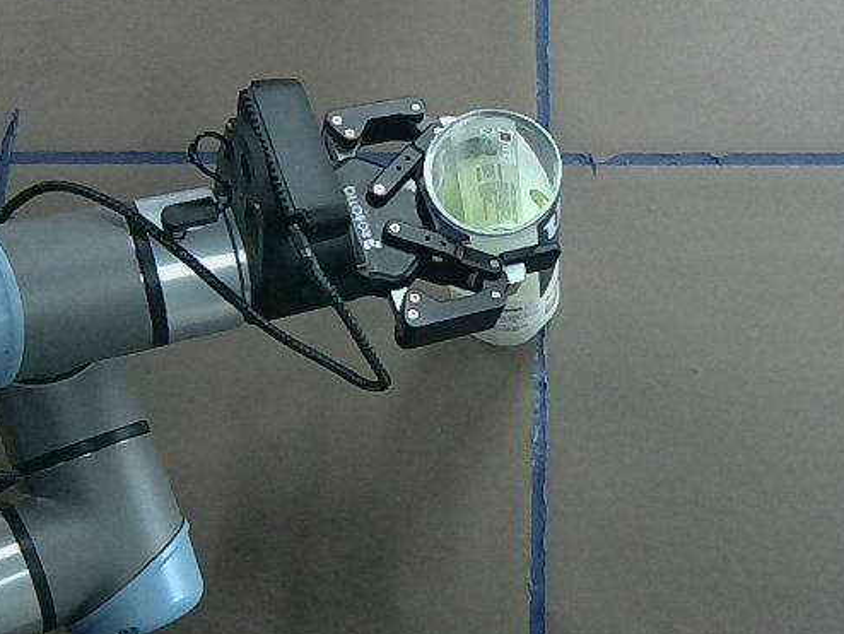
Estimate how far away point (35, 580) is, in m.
0.62
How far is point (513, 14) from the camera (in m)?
0.94
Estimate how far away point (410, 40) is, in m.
0.94
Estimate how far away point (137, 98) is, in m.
0.91
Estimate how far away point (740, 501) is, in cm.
80.8
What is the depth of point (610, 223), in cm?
88.3
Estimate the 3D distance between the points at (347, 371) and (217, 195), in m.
0.25
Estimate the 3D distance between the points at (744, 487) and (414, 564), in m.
0.23
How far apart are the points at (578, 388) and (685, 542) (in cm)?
12.8
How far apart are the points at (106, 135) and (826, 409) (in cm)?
56.6
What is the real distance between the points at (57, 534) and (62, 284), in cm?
15.4
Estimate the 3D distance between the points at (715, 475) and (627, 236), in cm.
18.7
